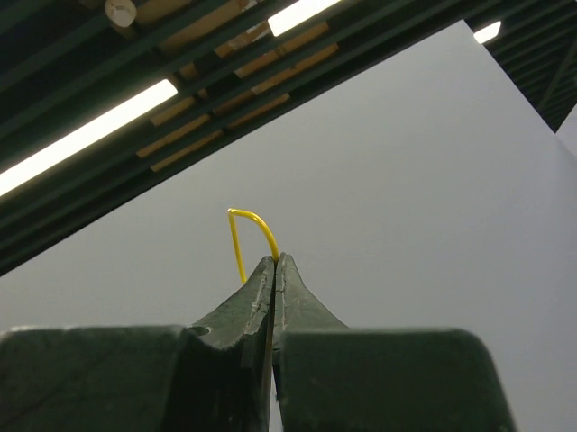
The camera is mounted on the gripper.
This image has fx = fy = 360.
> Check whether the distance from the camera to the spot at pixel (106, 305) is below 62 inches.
yes
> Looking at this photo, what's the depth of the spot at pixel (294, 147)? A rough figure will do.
25 inches
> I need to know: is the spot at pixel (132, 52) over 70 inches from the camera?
no
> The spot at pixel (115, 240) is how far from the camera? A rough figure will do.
26 inches
